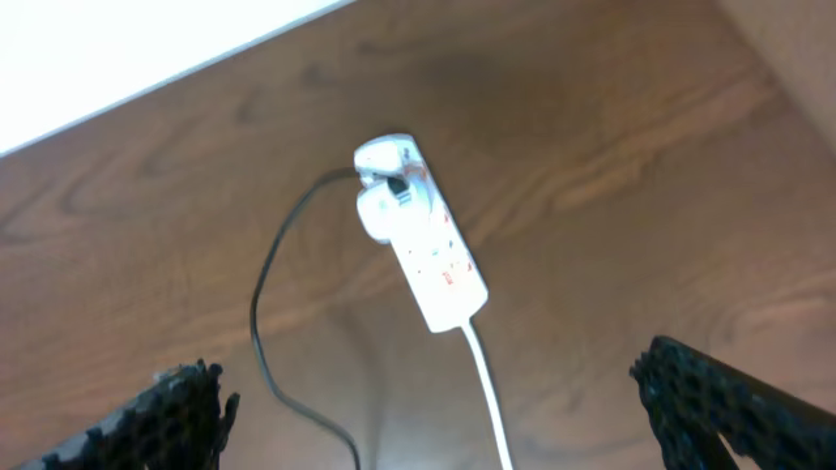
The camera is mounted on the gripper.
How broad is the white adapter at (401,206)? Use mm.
Approx. 66mm.

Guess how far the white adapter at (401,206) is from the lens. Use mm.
Approx. 398mm.

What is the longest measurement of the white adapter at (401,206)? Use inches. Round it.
Approx. 8in.

